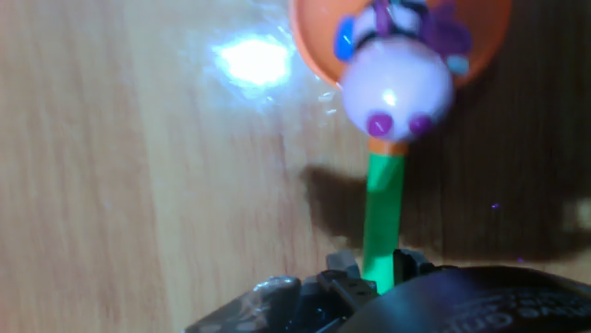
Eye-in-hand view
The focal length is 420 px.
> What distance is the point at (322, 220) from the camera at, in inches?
10.3 inches
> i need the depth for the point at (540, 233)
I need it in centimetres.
25.5 centimetres
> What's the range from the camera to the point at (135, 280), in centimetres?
28.5 centimetres
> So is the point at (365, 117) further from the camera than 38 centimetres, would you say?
No
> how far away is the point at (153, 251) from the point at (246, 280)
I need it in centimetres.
6.4 centimetres
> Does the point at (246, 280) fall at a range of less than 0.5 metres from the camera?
Yes
